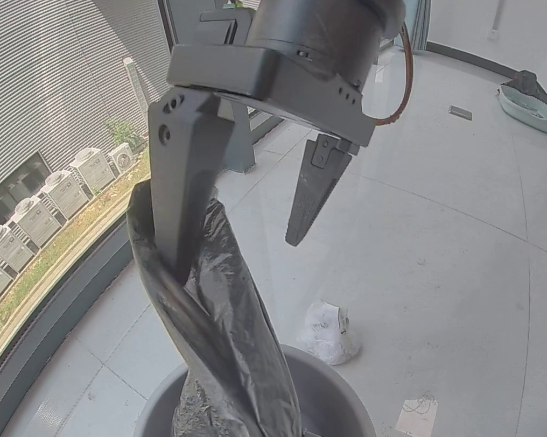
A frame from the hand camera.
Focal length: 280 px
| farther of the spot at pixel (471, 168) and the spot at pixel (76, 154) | the spot at pixel (471, 168) |
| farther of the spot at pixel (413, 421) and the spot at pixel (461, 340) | the spot at pixel (461, 340) |
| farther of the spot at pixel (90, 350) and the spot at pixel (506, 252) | the spot at pixel (506, 252) |
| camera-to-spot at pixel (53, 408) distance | 0.39 metres |
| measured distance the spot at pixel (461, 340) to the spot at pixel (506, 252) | 0.33 metres |
